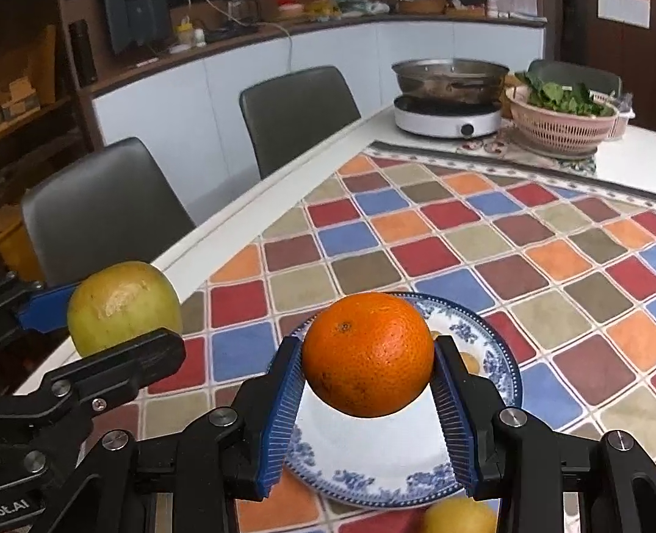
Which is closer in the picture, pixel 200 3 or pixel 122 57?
pixel 122 57

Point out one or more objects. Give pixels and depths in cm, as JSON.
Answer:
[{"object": "pear", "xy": [124, 307], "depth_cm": 12.0}, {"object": "orange", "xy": [369, 354], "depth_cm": 9.7}, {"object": "yellow fruit", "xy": [457, 530], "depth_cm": 17.2}]

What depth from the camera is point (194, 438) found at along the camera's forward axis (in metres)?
0.071

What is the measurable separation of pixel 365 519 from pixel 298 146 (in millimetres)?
855

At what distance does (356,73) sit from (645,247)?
161.8cm

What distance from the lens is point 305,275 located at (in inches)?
17.66

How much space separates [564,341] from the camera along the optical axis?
309 mm

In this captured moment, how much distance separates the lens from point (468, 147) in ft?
2.278

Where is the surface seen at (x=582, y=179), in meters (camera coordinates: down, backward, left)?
(-0.152, -0.548, -0.452)

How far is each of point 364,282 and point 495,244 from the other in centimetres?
17.7

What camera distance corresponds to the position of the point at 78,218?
0.715 metres

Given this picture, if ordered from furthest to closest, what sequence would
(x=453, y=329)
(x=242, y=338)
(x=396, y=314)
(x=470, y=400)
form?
(x=242, y=338), (x=453, y=329), (x=396, y=314), (x=470, y=400)

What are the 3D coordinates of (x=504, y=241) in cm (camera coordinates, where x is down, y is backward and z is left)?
(-3.1, -44.4, -22.6)

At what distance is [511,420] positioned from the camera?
70 mm

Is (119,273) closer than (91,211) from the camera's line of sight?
Yes

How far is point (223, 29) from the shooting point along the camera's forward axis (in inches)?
52.81

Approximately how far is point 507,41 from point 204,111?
142.3 centimetres

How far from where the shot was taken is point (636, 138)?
0.686m
